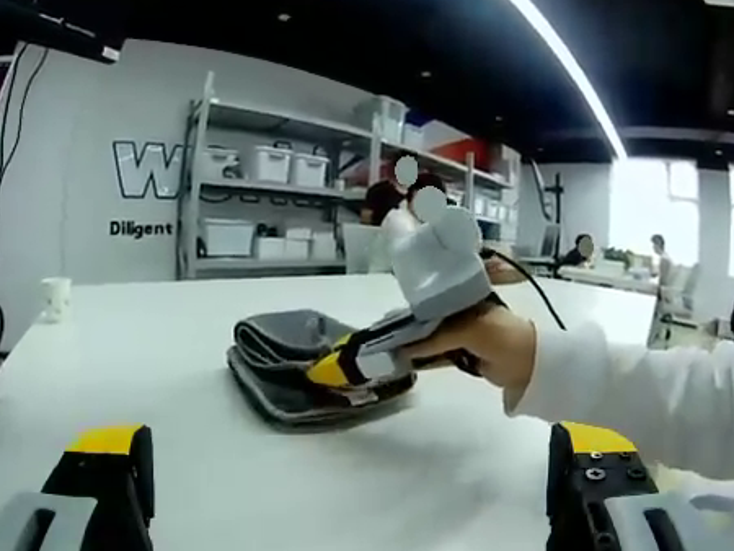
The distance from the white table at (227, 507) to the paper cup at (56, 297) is 0.58 m.
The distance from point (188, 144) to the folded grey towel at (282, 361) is 2.75 m.
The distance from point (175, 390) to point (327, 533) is 0.26 m.
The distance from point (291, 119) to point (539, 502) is 2.74 m.
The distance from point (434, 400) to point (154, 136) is 2.86 m.
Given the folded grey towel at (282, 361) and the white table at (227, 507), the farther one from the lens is the folded grey towel.
